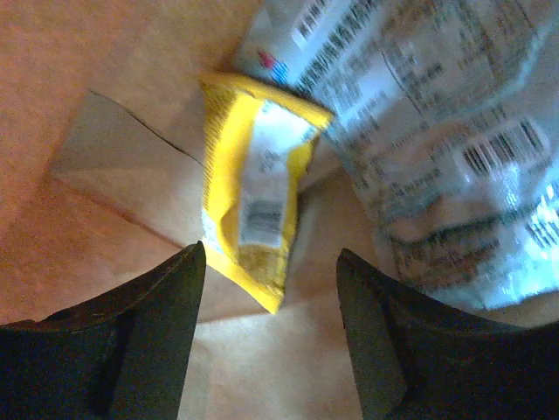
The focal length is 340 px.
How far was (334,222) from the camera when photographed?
0.166m

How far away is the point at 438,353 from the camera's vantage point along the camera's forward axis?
0.189ft

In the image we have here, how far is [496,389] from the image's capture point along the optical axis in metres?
0.048

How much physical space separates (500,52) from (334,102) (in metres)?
0.053

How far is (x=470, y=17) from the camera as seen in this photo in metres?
0.084

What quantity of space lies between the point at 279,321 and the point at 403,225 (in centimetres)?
10.1

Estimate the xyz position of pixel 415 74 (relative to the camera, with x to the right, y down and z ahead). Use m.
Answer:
(0.041, -0.040, 0.098)

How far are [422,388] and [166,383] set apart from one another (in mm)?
72

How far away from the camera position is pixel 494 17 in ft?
0.266

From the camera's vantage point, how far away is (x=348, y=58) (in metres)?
0.114

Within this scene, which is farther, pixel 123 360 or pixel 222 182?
pixel 222 182

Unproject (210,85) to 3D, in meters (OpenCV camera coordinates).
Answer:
(-0.025, -0.052, 0.139)

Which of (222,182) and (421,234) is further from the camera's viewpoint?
(222,182)

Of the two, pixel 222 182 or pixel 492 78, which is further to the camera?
pixel 222 182

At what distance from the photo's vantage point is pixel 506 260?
10.1 cm

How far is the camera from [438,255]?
0.377ft

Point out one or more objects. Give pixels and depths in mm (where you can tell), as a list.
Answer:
- yellow wrapper (258, 201): 160 mm
- clear wrapper (419, 131)

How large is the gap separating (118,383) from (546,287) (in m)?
0.115
